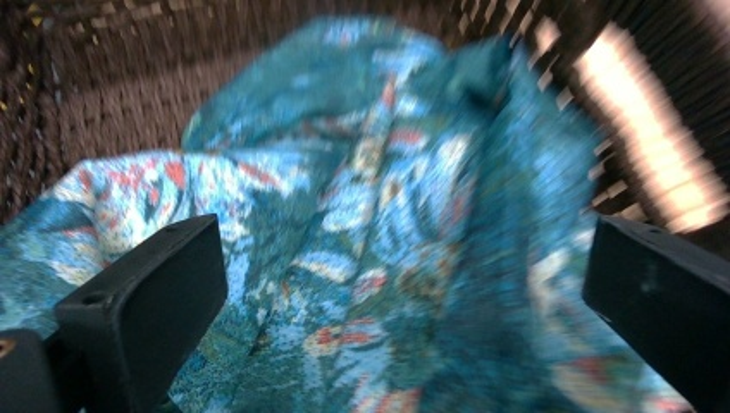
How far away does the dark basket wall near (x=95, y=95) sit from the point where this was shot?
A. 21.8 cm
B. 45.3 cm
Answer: A
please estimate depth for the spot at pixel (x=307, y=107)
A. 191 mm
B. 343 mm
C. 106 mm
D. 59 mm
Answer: A
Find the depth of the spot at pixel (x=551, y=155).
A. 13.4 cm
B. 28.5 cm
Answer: A
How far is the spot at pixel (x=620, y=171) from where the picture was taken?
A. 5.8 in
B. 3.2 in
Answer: A
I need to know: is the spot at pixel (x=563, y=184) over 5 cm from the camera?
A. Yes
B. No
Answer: A
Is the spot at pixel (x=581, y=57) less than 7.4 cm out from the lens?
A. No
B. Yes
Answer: A
